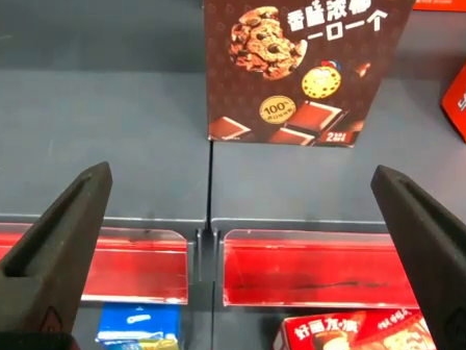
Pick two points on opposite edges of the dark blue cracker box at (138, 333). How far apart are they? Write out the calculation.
Physical size ≈ 10.2 cm
Edge pixels: (98, 333), (180, 333)
Apparent size = 180 − 98 = 82 px
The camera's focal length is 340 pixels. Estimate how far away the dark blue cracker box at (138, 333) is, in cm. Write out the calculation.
Depth = focal length × physical size ÷ apparent size = 340 × 10.2 ÷ 82 = 42.3 cm
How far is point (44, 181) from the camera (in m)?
0.198
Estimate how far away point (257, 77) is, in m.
0.182
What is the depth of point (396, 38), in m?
0.162
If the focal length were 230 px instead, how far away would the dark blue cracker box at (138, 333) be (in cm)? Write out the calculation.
Depth = focal length × physical size ÷ apparent size = 230 × 10.2 ÷ 82 = 28.6 cm
